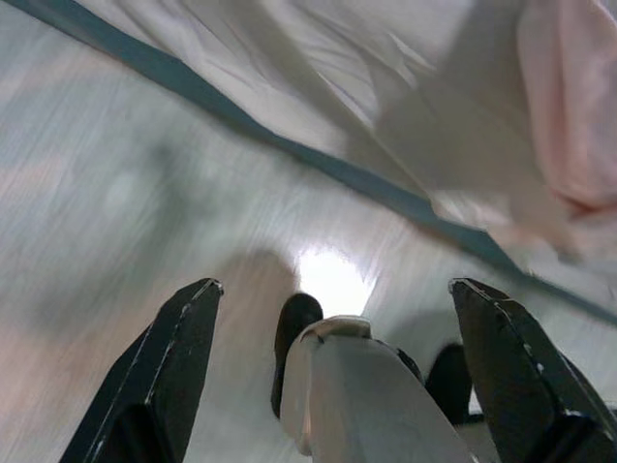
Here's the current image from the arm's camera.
**What's the distance to the point at 270,241 from the camera position, in millimeters?**
624 mm

**depth of the point at 398,211
Give it in millimeters.**
639 mm

**i need the depth for the point at 170,274
Give it in millimeters.**
602 mm

**What depth does the camera see the point at 104,187 at, in millimeters?**
593 mm

**Please report the distance between the lens and the point at 145,241. Give it in millimeters.**
599 mm

